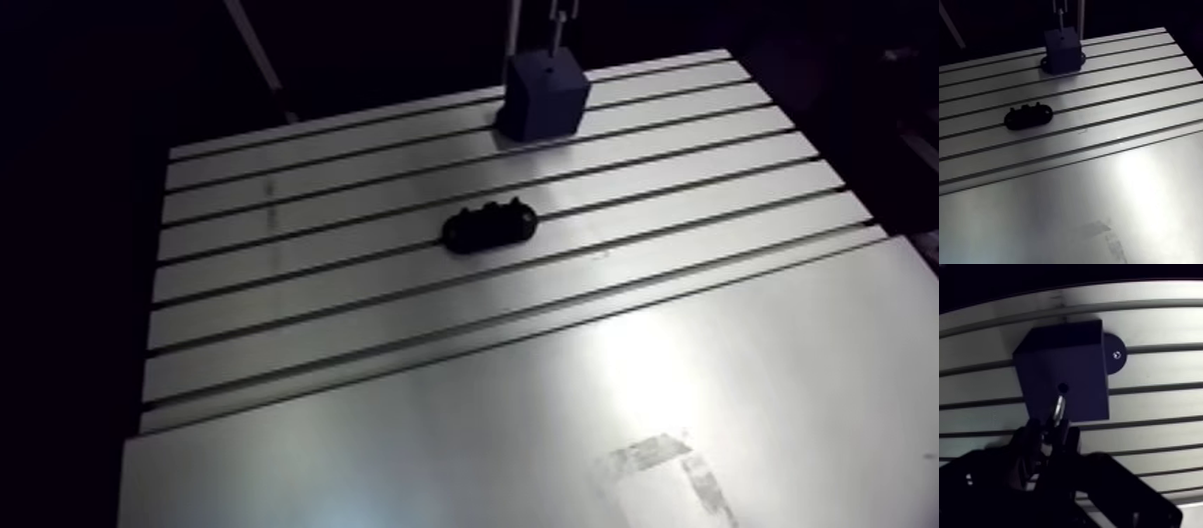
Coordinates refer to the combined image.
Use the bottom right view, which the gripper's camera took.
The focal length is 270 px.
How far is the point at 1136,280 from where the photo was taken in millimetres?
244

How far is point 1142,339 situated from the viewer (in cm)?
27.1

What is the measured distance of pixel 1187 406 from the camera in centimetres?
30.9

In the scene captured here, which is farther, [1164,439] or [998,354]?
[1164,439]

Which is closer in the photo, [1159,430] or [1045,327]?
[1045,327]

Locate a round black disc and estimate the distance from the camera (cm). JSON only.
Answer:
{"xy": [1113, 354], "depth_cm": 27.1}

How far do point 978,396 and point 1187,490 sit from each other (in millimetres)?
354

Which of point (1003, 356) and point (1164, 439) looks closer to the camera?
point (1003, 356)

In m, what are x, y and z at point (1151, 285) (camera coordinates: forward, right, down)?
(0.240, 0.077, -0.110)

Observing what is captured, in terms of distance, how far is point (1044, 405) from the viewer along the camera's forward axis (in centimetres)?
24.3

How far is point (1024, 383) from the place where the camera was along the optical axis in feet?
0.76

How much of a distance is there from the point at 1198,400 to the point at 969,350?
282 mm

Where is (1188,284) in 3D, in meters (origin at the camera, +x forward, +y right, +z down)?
(0.233, 0.114, -0.113)

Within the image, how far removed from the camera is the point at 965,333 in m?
0.29

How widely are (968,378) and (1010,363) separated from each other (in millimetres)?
59

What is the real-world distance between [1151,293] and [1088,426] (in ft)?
0.60

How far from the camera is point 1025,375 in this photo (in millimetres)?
227

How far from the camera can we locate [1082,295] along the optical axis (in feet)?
0.83
